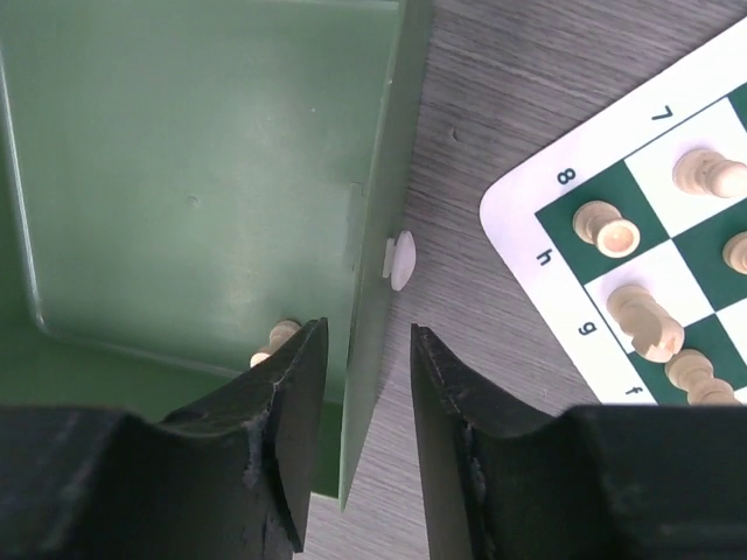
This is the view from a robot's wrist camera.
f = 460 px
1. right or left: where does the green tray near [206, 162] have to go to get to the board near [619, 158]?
right
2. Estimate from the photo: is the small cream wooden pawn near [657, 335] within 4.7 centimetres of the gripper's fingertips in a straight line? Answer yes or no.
No.
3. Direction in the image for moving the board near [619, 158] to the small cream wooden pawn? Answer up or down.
down
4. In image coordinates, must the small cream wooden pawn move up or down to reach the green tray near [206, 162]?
up
